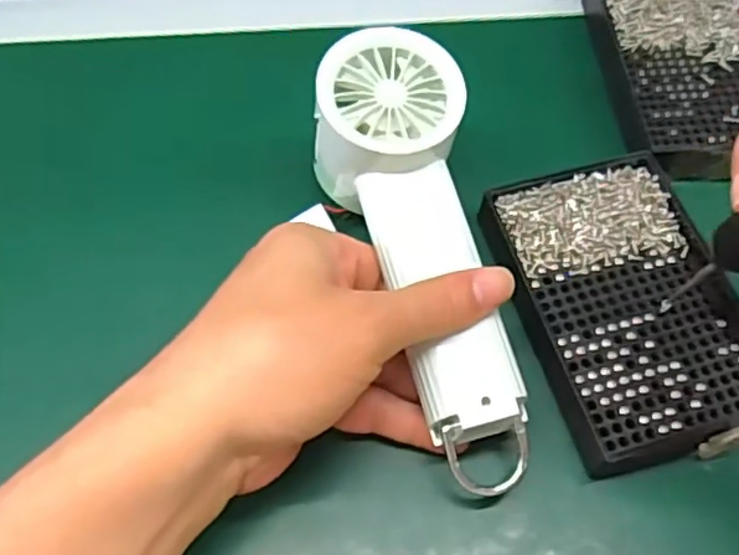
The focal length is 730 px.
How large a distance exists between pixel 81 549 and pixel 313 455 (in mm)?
110

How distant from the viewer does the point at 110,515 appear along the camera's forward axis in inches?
8.35

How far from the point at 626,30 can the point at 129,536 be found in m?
0.356

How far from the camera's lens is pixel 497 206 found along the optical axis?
341mm

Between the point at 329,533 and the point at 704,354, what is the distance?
176 millimetres

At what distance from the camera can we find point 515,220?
33.8 cm

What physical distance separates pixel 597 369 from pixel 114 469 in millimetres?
197

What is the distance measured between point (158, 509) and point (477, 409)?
0.119 meters

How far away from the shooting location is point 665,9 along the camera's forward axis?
41.0 centimetres

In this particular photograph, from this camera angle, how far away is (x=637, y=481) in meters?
0.301

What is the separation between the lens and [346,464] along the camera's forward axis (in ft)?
0.991

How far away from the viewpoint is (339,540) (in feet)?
0.938

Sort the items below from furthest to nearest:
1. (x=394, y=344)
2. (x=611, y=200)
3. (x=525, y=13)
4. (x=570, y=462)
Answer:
(x=525, y=13) > (x=611, y=200) > (x=570, y=462) > (x=394, y=344)

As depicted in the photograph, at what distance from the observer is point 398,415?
29.6 cm

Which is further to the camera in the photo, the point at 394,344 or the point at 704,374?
the point at 704,374

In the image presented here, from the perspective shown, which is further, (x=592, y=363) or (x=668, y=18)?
(x=668, y=18)

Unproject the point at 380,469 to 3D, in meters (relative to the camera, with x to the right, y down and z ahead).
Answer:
(0.004, 0.080, 0.302)

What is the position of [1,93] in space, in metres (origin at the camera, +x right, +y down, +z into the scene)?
(-0.215, -0.107, 0.430)

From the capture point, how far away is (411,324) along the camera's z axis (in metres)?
0.259

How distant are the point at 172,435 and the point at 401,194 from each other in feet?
0.469

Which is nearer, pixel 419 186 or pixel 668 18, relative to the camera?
pixel 419 186

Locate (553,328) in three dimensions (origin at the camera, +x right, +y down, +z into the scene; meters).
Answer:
(0.081, 0.022, 0.318)

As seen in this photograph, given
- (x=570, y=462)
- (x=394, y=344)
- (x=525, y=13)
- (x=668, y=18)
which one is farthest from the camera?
(x=525, y=13)
